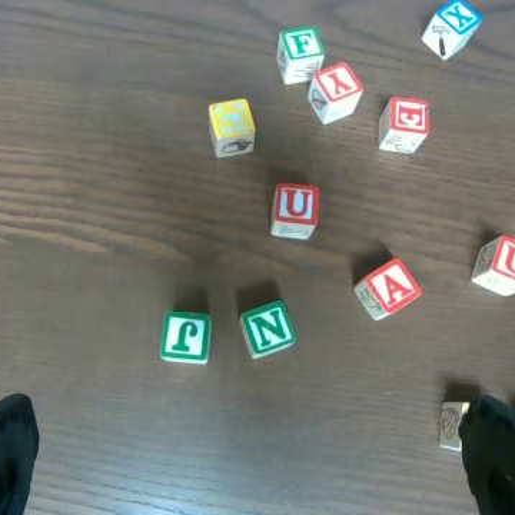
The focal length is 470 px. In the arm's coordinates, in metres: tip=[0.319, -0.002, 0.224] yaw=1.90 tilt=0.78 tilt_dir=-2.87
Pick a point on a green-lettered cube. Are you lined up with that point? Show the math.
Green-lettered cube: at (186, 328)
Spot straight below the gripper: (220, 416)
Offset right in the image ~ -0.024 m
Offset up in the image ~ 0.055 m
Image right, in the arm's axes = (cos(yaw), sin(yaw)) = (cos(1.90), sin(1.90)) = (-0.323, 0.946)
Image up, in the arm's axes = (-sin(yaw), cos(yaw)) = (-0.946, -0.323)
Move = offset right * image right + offset up * image up = -0.024 * (-0.323, 0.946) + 0.055 * (-0.946, -0.323) = (-0.044, -0.040) m
New position = tip + move = (0.319, -0.002) + (-0.044, -0.040) = (0.275, -0.042) m
Distance to move = sqrt((-0.044)**2 + (-0.040)**2) = 0.059 m
Lined up (within 0.02 m)? 0.059 >= 0.02, so no
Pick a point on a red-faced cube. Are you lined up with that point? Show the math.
Red-faced cube: at (386, 291)
Spot straight below the gripper: (220, 416)
Offset right in the image ~ 0.110 m
Offset up in the image ~ 0.083 m
Image right, in the arm's axes = (cos(yaw), sin(yaw)) = (cos(1.90), sin(1.90)) = (-0.323, 0.946)
Image up, in the arm's axes = (-sin(yaw), cos(yaw)) = (-0.946, -0.323)
Move = offset right * image right + offset up * image up = 0.110 * (-0.323, 0.946) + 0.083 * (-0.946, -0.323) = (-0.114, 0.077) m
New position = tip + move = (0.319, -0.002) + (-0.114, 0.077) = (0.205, 0.075) m
Distance to move = sqrt((-0.114)**2 + 0.077**2) = 0.138 m
Lined up (within 0.02 m)? 0.138 >= 0.02, so no
